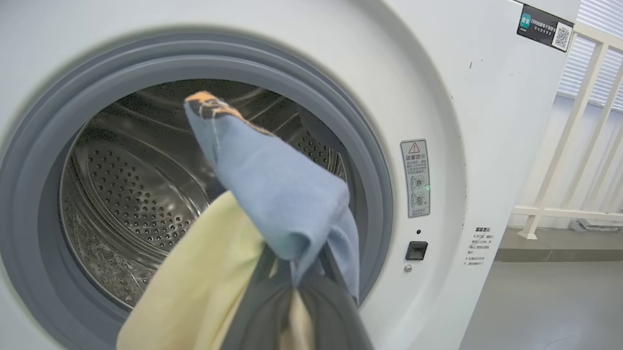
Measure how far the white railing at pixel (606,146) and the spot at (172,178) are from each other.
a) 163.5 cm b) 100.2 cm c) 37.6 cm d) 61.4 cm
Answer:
a)
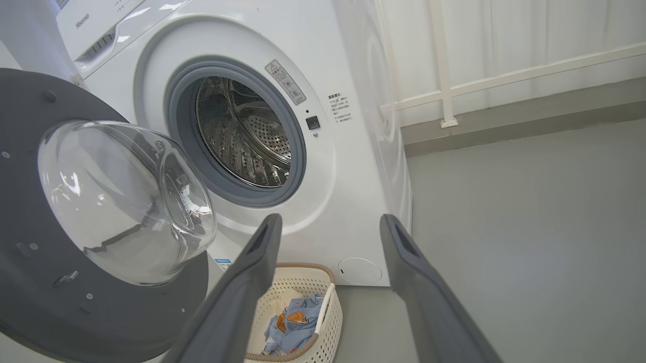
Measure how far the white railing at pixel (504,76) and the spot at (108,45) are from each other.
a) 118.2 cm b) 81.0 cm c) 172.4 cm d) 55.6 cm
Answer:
a)
